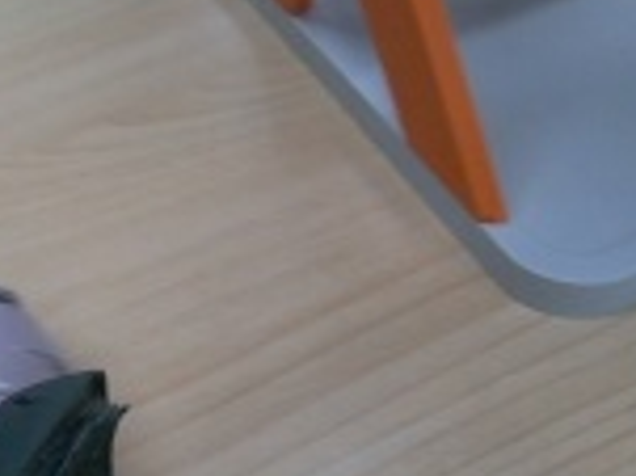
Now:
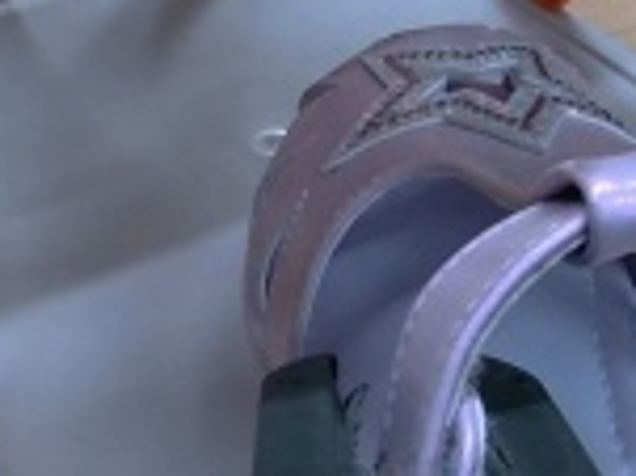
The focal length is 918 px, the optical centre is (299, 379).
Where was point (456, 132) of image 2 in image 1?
out of view
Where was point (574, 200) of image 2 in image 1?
out of view
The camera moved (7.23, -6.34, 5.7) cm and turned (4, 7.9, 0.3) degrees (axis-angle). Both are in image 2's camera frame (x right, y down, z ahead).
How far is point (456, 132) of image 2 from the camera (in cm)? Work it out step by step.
Match in image 1: out of view, so can't triangulate
Depth ~ 11.7 cm
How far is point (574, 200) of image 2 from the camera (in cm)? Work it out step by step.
Match in image 1: out of view, so can't triangulate
Depth ~ 8.6 cm
